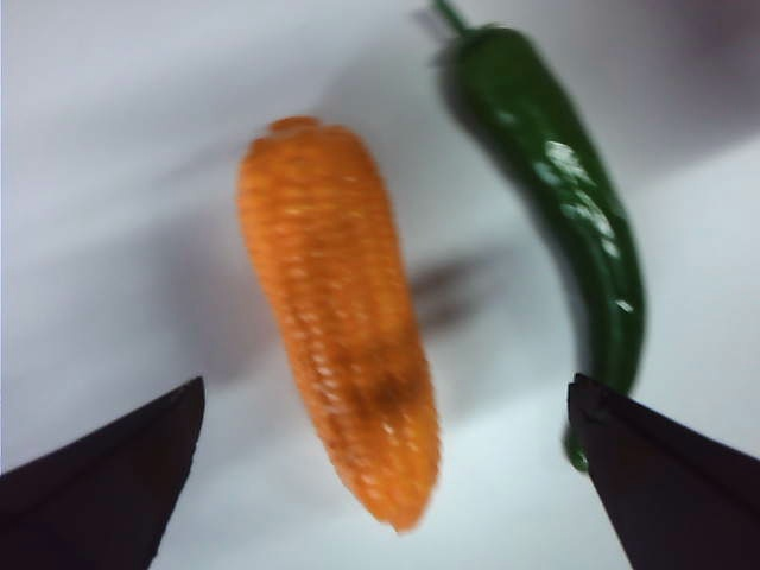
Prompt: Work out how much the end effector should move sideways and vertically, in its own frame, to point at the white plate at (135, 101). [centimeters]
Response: left 9.4 centimeters, up 6.5 centimeters

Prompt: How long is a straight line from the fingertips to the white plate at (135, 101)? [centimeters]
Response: ~15.1 centimeters

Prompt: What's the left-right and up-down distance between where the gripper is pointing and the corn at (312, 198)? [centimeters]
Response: left 2.1 centimeters, up 4.1 centimeters

